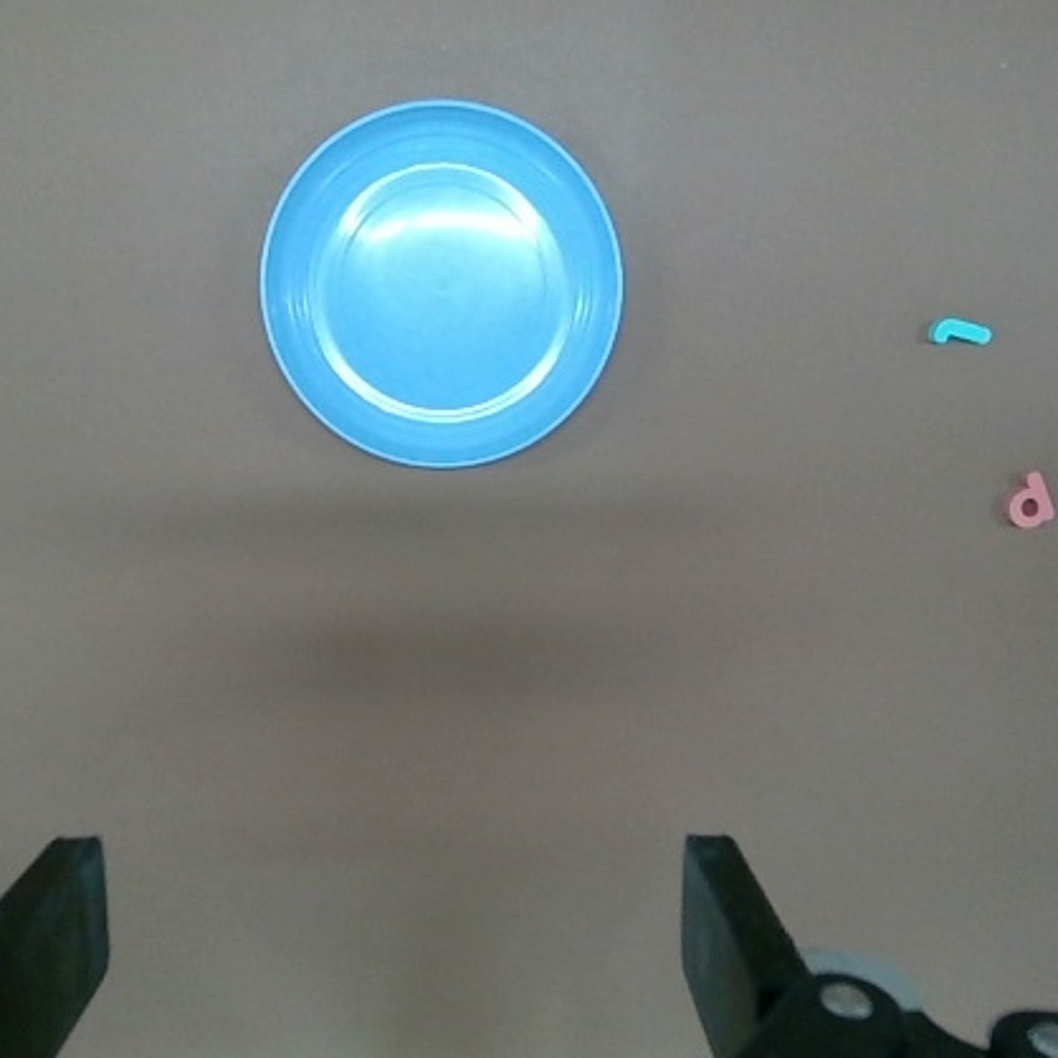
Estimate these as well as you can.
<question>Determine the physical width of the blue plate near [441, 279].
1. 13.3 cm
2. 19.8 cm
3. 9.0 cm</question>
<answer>2</answer>
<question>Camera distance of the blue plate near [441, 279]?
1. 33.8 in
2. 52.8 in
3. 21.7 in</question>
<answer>3</answer>
